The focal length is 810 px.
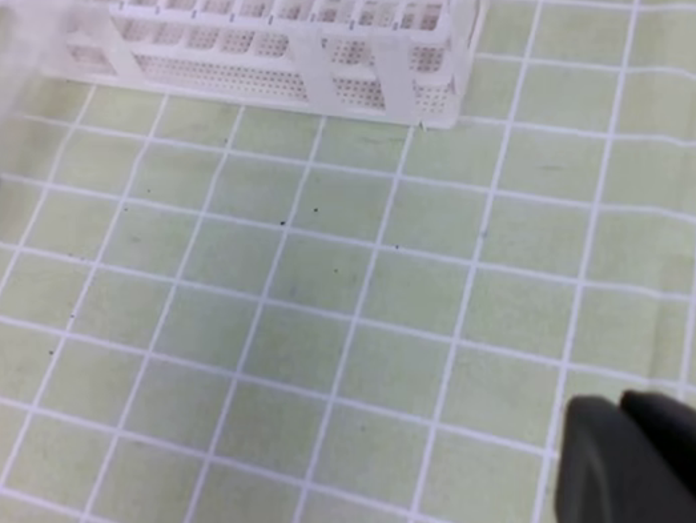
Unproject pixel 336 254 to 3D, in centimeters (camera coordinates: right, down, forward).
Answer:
(-0.6, -0.3, 39.8)

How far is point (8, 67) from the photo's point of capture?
0.484m

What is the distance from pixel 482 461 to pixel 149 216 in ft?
0.690

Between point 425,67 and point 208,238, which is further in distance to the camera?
point 208,238

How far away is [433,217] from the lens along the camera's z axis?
398mm

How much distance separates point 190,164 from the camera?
17.07 inches

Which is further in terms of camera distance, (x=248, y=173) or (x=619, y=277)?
(x=248, y=173)

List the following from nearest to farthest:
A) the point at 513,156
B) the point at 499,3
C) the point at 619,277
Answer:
the point at 619,277 → the point at 513,156 → the point at 499,3

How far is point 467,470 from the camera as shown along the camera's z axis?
34.5 cm

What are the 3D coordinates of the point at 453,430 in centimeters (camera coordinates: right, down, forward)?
(4.6, 7.4, 35.3)

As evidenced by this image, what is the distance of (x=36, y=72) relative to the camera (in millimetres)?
478

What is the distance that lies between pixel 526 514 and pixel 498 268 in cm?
11.1

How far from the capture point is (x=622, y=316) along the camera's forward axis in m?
0.362

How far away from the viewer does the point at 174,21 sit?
1.273 feet

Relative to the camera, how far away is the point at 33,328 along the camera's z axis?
40.7cm

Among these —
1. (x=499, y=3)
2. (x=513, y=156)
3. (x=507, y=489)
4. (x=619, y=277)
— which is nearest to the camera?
(x=507, y=489)

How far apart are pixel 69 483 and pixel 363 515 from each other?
13.9 cm

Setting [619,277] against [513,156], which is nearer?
[619,277]

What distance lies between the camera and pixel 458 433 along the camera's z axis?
352 millimetres

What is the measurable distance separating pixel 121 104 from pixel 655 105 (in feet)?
0.924

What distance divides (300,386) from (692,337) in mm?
171

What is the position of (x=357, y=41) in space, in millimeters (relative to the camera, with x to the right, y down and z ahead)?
(4, -101, 377)

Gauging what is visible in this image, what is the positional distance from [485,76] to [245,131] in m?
0.129
